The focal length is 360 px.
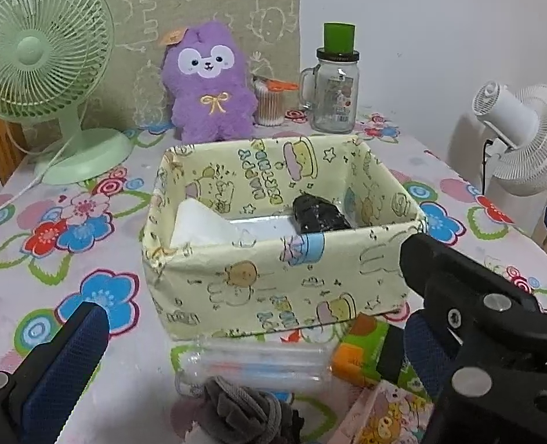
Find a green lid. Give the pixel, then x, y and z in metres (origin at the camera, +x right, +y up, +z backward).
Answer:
(339,39), at (0.107, 0.285, -0.502)

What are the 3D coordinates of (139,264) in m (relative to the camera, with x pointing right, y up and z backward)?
(-0.132, -0.043, -0.335)

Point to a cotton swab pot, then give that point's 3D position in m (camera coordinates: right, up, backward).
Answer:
(271, 101), at (-0.003, 0.206, -0.586)

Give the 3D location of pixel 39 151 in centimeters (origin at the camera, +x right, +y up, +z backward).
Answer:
(-44.0, 12.9, -56.0)

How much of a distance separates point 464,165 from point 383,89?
0.39 m

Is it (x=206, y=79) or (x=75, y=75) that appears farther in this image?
(x=206, y=79)

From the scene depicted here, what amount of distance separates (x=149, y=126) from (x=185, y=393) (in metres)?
0.53

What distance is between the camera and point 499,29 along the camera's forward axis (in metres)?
0.68

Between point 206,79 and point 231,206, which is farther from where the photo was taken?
point 206,79

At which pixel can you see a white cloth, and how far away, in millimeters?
(201, 225), 273 millimeters

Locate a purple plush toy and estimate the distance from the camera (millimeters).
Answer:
[210,83], 506 millimeters

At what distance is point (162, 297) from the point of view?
0.746 ft

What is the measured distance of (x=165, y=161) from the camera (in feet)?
0.99

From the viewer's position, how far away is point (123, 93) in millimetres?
578

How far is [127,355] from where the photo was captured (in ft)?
0.82

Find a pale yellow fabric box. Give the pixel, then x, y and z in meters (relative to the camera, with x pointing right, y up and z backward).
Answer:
[279,292], at (0.005, -0.048, -0.240)

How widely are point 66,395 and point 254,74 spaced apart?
2.101 ft

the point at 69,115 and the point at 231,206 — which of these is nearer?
the point at 231,206

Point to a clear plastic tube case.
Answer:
(262, 364)

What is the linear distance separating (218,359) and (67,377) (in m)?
0.18

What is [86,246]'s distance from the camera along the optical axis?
1.157 ft

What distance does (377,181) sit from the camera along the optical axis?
299mm

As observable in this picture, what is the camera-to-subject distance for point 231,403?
0.17m
